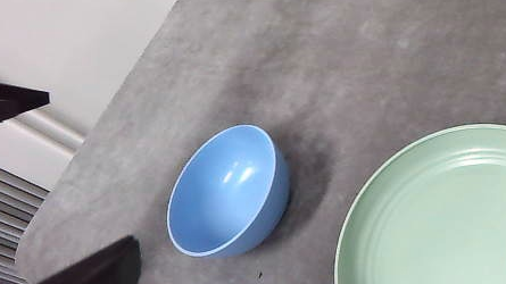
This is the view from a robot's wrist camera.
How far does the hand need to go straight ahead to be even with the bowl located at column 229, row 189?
37.6 centimetres ahead.

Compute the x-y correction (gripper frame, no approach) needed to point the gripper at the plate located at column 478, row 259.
The gripper should go 10.7 centimetres to the right and 14.8 centimetres down.

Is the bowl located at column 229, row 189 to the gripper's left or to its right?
Confirmed: left.

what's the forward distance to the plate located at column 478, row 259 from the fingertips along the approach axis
The plate located at column 478, row 259 is 20.4 centimetres ahead.

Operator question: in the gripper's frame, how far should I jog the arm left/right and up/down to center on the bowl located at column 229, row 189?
The sideways and vertical offset from the gripper's axis to the bowl located at column 229, row 189 is 10.4 centimetres to the left and 18.4 centimetres down.

